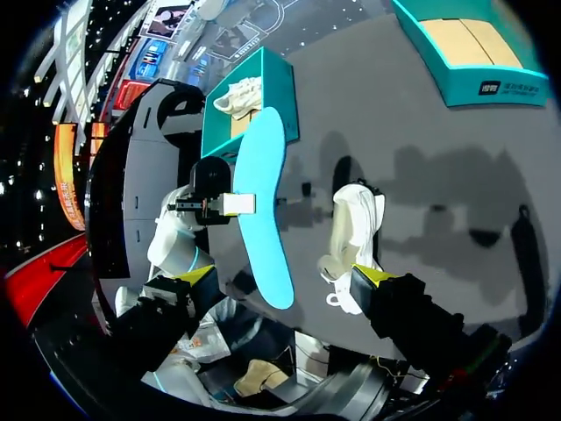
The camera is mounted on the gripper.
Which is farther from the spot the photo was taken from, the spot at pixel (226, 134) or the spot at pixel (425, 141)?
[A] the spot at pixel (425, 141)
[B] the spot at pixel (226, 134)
[B]
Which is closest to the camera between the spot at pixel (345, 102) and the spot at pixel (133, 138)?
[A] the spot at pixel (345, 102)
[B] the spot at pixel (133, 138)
[A]
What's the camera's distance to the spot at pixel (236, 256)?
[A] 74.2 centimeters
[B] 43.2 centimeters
[A]
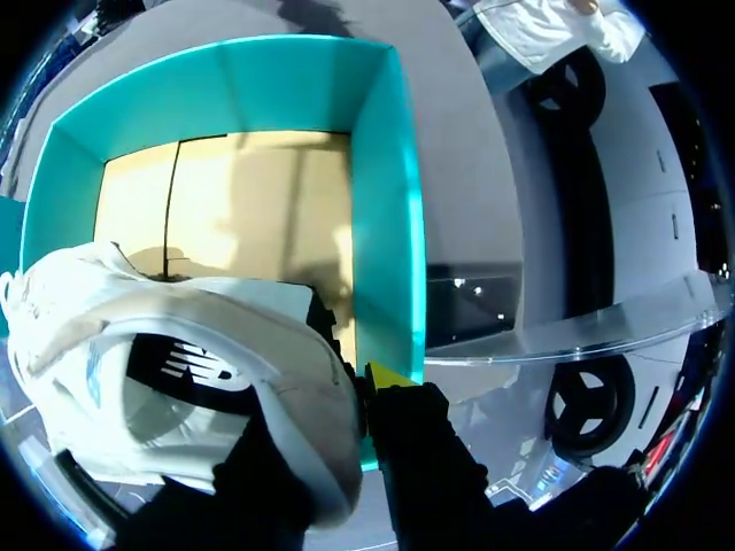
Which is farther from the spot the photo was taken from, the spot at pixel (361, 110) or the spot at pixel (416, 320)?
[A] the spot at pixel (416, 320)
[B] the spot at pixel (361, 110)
[B]
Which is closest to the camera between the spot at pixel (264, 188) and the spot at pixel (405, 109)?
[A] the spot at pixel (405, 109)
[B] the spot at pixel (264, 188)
[A]
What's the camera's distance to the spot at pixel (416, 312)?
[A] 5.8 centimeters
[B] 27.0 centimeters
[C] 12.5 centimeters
[C]
